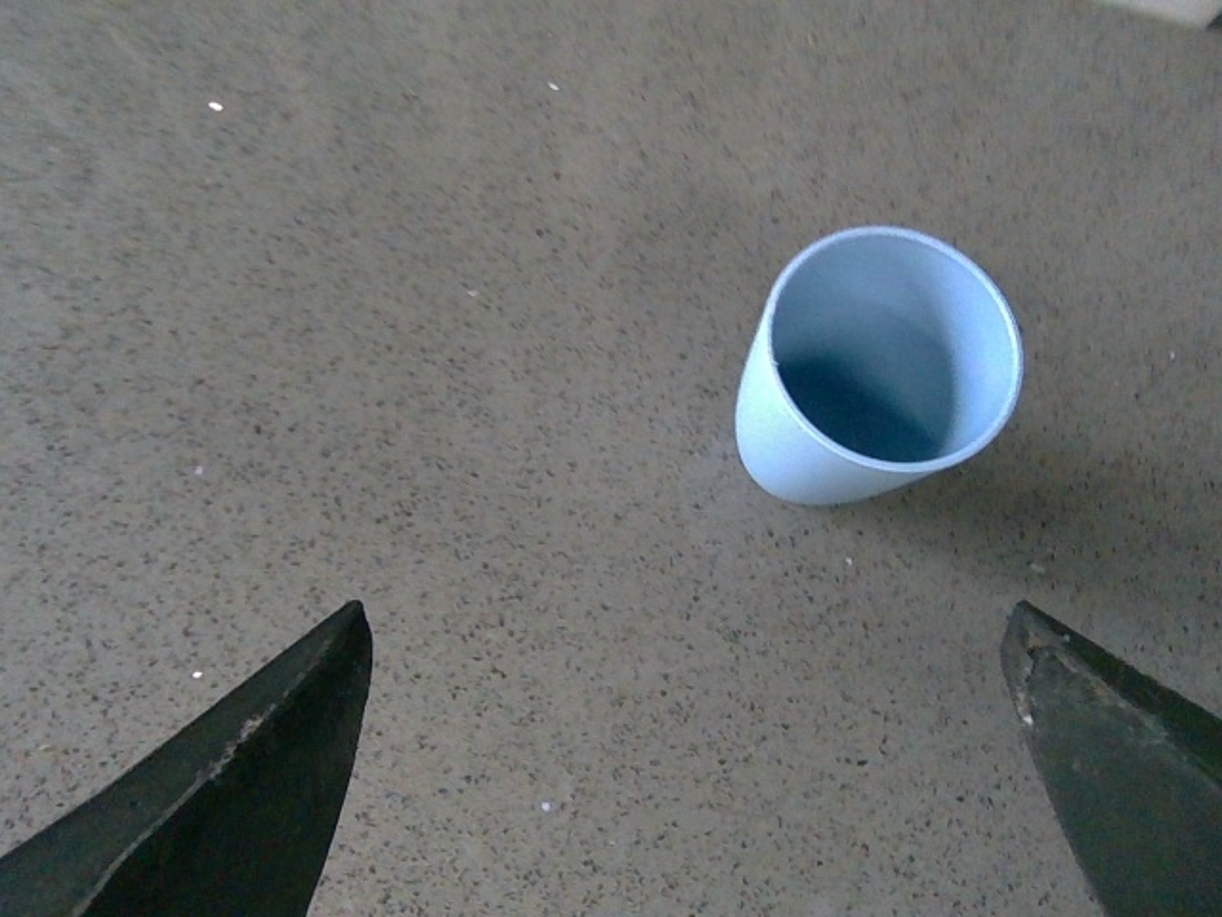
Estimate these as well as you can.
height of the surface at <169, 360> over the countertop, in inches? Approximately 0.0 inches
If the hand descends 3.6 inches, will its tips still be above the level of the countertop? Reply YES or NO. YES
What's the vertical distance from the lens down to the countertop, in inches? Approximately 11.9 inches
